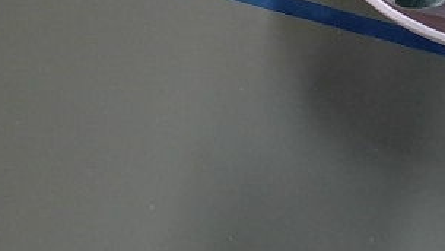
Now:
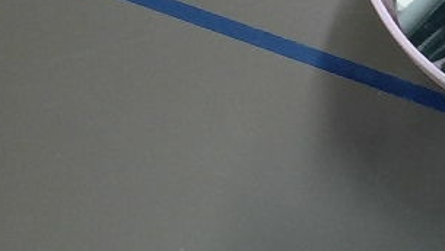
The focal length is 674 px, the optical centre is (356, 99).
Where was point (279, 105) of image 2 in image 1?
[237, 52]
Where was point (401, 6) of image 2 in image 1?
out of view
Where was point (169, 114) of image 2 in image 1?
[126, 70]
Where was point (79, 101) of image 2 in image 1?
[32, 64]
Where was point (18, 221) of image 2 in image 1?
out of view
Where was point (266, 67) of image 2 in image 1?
[220, 14]
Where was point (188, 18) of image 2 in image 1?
out of view
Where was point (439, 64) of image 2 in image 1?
out of view
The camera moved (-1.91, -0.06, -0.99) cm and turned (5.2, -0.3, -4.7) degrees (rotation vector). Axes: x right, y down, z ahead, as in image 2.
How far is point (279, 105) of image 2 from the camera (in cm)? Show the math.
Same point in image 1: (237, 52)
Lens distortion: small
Corrected for the turn = (237, 52) rotated by (-5.2, 0.3, 4.7) degrees = (243, 104)
Parallax in x = 243 − 279 = -36 px
Pixels from centre = 243 − 356 = -113 px
Depth = (focal length × move right − pixels from centre × move ahead) ÷ parallax = (674 × (-1.91) − (-113) × (-0.99)) ÷ (-36) = (-1287.34 − 111.87) ÷ (-36) = -1399.21 ÷ (-36) = 38.9 cm
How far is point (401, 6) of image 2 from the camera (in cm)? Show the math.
Same point in image 1: out of view, so can't triangulate
Depth by eye ≈ 32.2 cm
